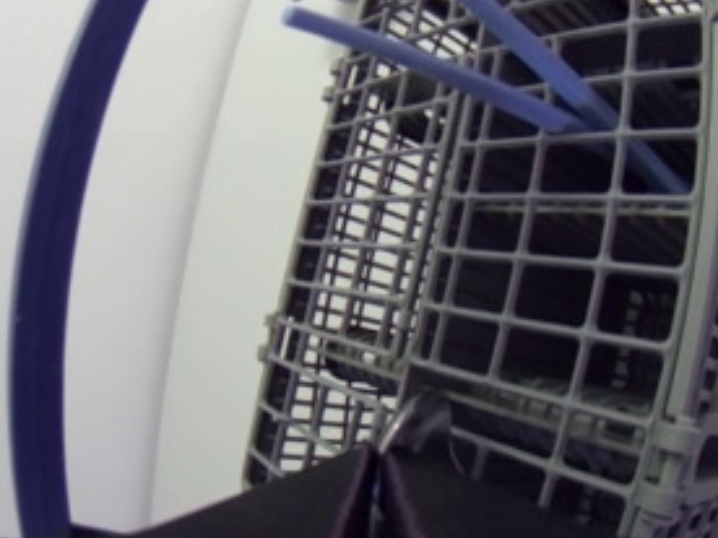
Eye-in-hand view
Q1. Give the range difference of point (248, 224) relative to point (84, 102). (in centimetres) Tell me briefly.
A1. The additional distance from the camera to point (248, 224), beyond point (84, 102), is 44.2 cm.

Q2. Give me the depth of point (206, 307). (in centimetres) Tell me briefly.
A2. The camera sees point (206, 307) at a depth of 57.3 cm.

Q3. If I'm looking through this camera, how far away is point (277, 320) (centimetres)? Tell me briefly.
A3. Relative to the camera, point (277, 320) sits at a depth of 20.0 cm.

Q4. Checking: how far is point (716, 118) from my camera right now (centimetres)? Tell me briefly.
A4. Measured from the camera, point (716, 118) is 9.7 cm away.

